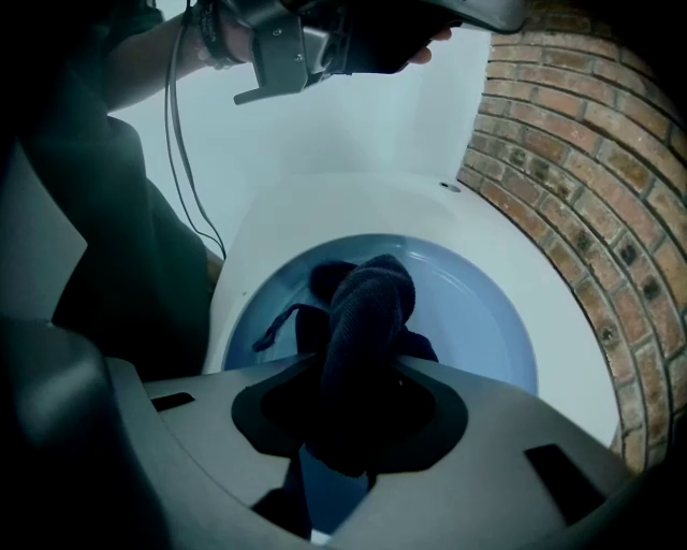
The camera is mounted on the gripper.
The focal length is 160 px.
Prompt: At what distance from the camera does the blue plate at x=482, y=322 appear (centimeters)?
Response: 14.1 cm

Prompt: What distance is the dark navy cloth at x=365, y=312 from the camera at (centimeters)?
Response: 9.2 cm

Prompt: How much distance separates the camera from the point at x=247, y=324 (centimeters)?
Response: 11.9 cm

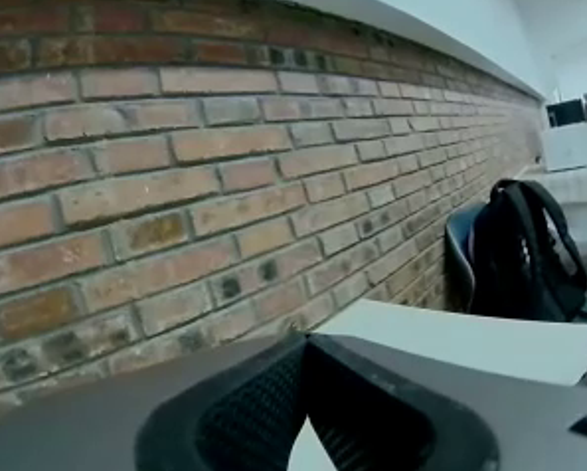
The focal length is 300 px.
Prompt: At what distance from the camera does the dark backpack at x=528, y=256 appear (centimeters)?
Response: 78.6 cm

Prompt: What distance is the point at x=72, y=376 from the camera at (centimeters)?
Response: 35.6 cm

Prompt: How much distance separates the camera from the point at x=477, y=125 (centimeters)?
Response: 137.5 cm

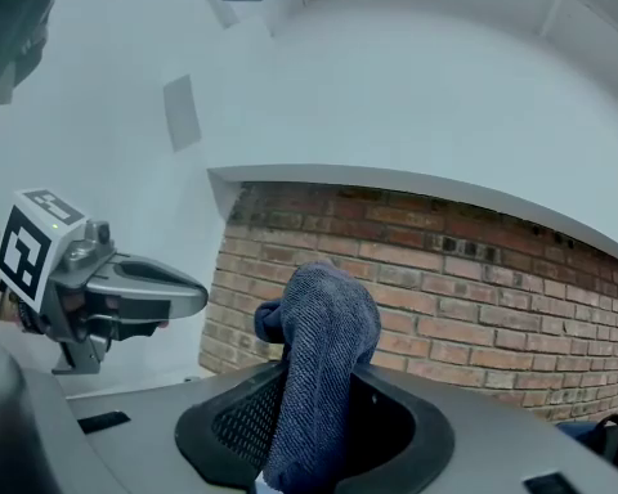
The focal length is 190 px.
Prompt: At what distance from the camera does the dark cloth at x=326, y=319 appear (centimeters)?
Response: 9.1 cm

Prompt: What distance is the point at x=462, y=227 from the camera at (centimeters)?
Response: 54.9 cm

Prompt: How much distance separates the camera from the point at x=318, y=439 (centimeters)?
Response: 6.8 cm

